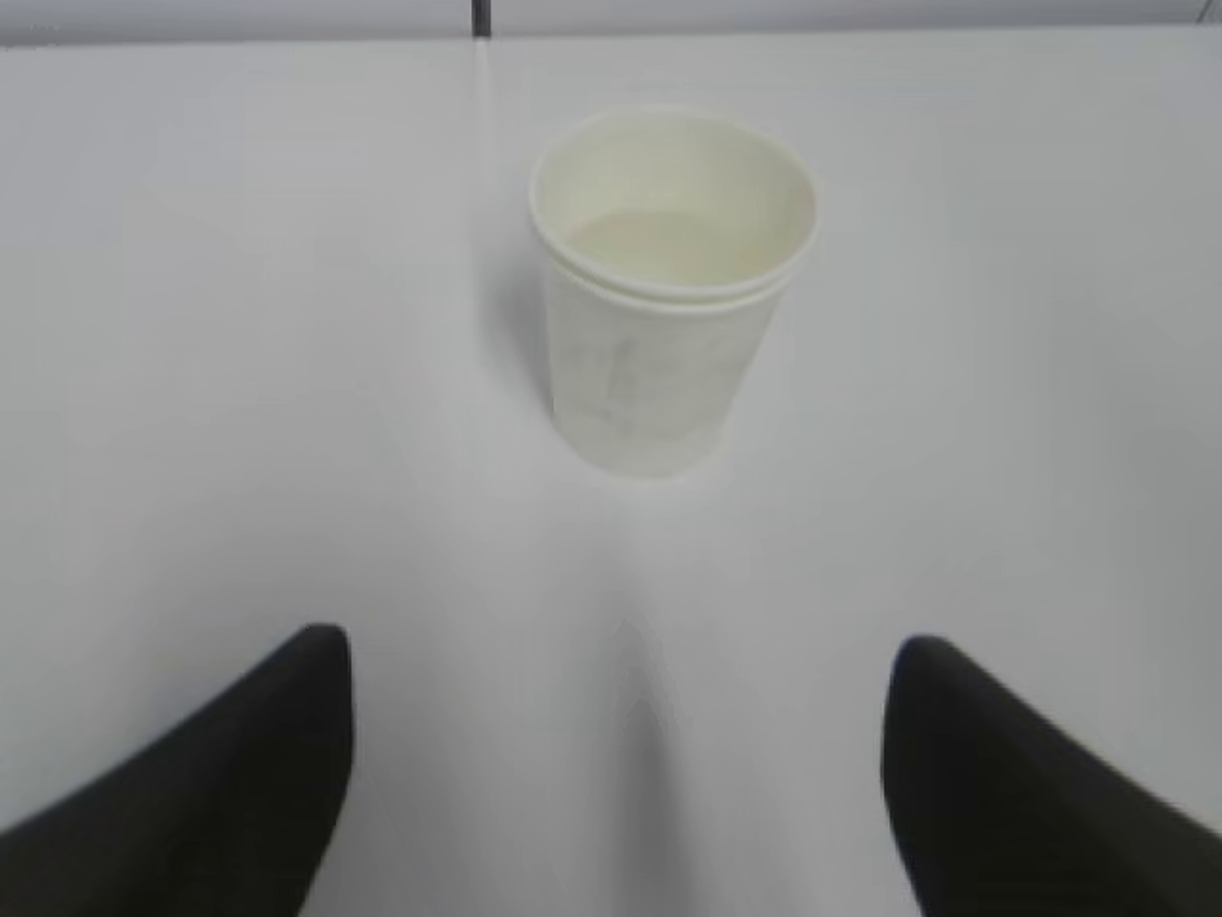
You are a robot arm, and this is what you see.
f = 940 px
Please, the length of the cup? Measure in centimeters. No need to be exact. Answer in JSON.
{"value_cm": 10}
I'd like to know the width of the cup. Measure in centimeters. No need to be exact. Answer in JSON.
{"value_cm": 6}
